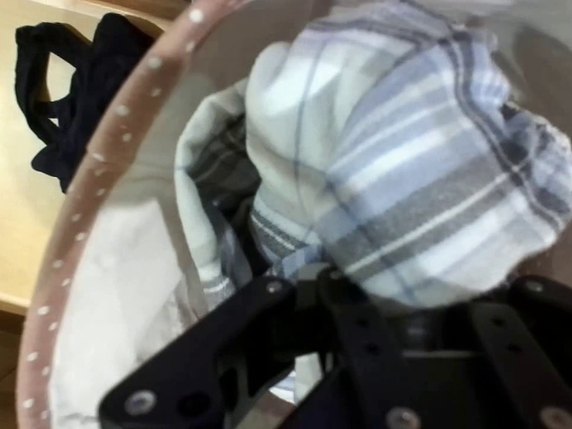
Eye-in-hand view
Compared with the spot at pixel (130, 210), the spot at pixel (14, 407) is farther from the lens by 68.2 cm.
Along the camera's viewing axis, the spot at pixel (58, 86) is 65.1 cm out.
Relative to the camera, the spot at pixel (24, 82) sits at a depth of 63.6 cm.
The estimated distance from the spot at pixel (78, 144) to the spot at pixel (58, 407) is 41.9 cm.
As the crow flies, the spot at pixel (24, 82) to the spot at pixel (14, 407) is 67.6 cm.
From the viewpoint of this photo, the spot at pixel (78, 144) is 57.8 cm away.
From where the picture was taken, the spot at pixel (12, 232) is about 70.7 cm away.
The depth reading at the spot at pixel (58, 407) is 23.9 cm.
